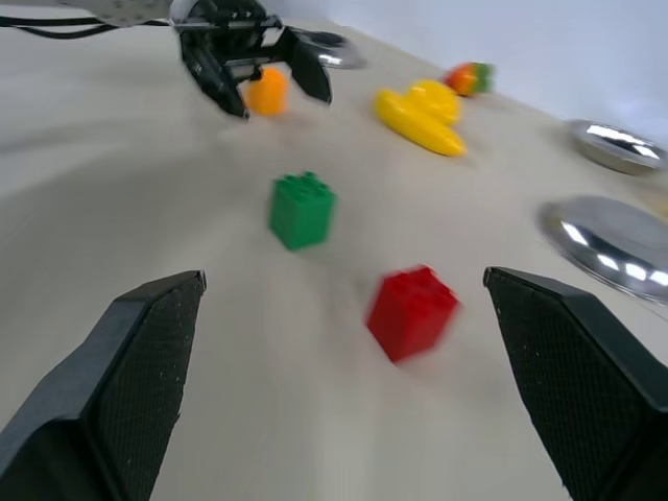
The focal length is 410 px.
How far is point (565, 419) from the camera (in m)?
0.071
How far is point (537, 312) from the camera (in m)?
0.081
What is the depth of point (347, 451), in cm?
17.6
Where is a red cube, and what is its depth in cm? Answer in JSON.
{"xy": [413, 308], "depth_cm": 19.8}
